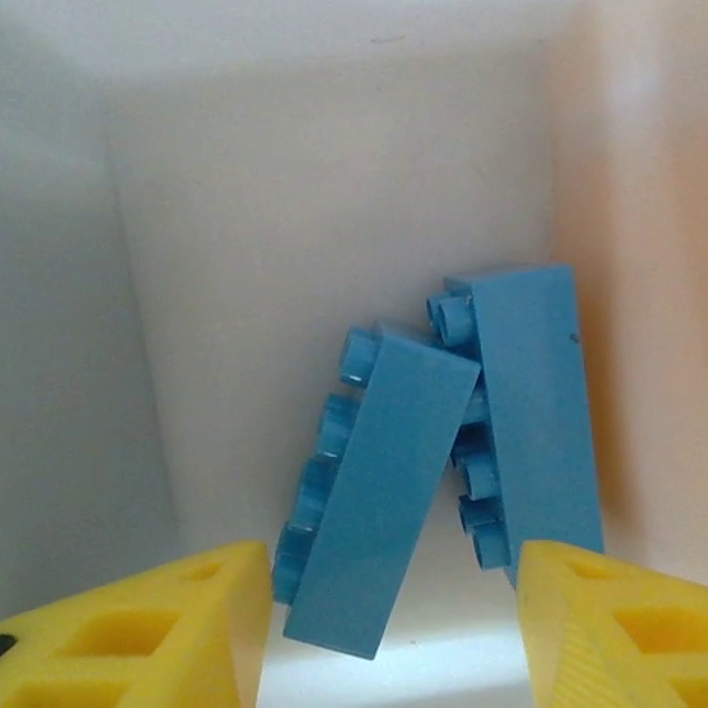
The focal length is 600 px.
**Question:** Which half of the photo, right or left, would you crop off to get rid of the part of the white bin at (177, 179)?
**Answer:** Left

**Question:** Does dragging the white bin at (177, 179) leftward take it away from the middle of the image?
**Answer:** Yes

